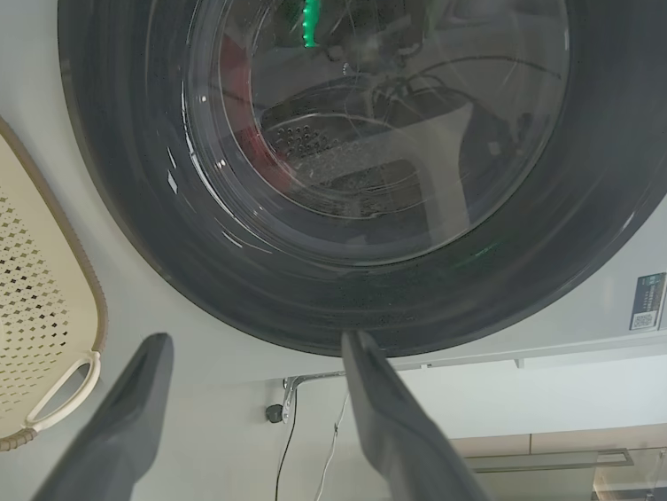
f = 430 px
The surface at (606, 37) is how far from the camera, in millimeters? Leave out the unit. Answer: 344
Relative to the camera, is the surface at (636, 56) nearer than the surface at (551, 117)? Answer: Yes
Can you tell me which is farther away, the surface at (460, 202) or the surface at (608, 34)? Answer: surface at (460, 202)
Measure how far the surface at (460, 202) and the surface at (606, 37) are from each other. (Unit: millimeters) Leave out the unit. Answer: 150
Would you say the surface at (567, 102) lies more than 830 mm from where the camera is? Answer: No
